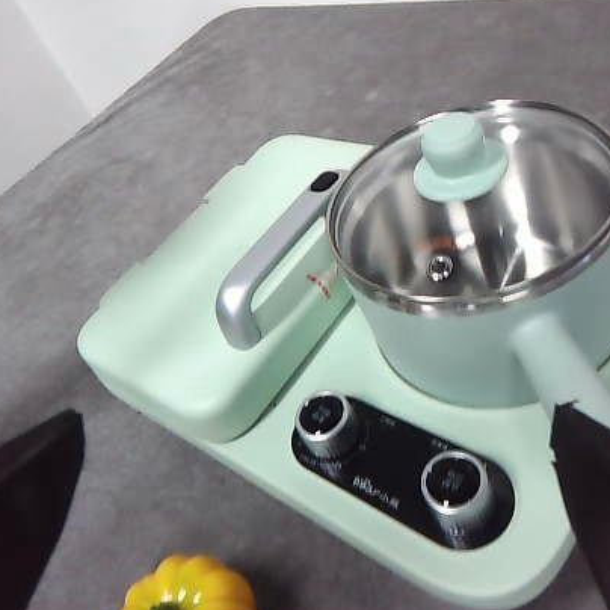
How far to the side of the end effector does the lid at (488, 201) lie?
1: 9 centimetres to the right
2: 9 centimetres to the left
1
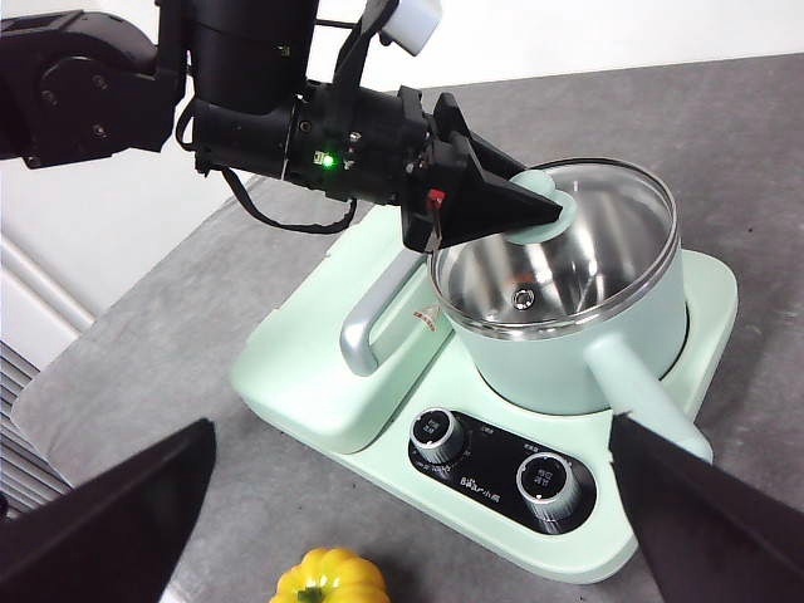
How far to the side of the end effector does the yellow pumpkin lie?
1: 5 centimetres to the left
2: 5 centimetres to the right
1
